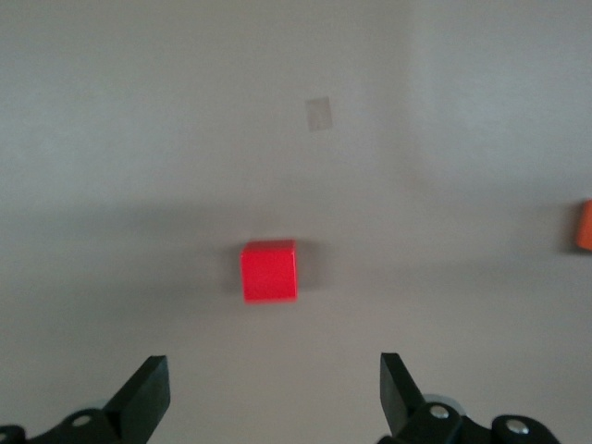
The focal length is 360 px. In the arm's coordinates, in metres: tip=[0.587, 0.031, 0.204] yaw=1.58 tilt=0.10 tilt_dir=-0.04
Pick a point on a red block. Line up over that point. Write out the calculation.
Red block: pixel (268, 261)
Going straight down, the gripper lands at: (288, 261)
Gap right in the picture ≈ -0.018 m
Gap up in the picture ≈ 0.000 m
Picture right, in the arm's axes = (cos(yaw), sin(yaw)) = (cos(1.58), sin(1.58)) = (-0.009, 1.000)
Picture up, in the arm's axes = (-sin(yaw), cos(yaw)) = (-1.000, -0.009)
Move = gap right · picture right + gap up · picture up = -0.018 · (-0.009, 1.000) + 0.000 · (-1.000, -0.009) = (0.000, -0.018) m
New position = tip + move = (0.587, 0.031) + (0.000, -0.018) = (0.587, 0.013) m
Length of the move = √(0.000² + (-0.018)²) = 0.018 m
Lined up before the move (within 0.02 m)? 0.018 < 0.02, so yes
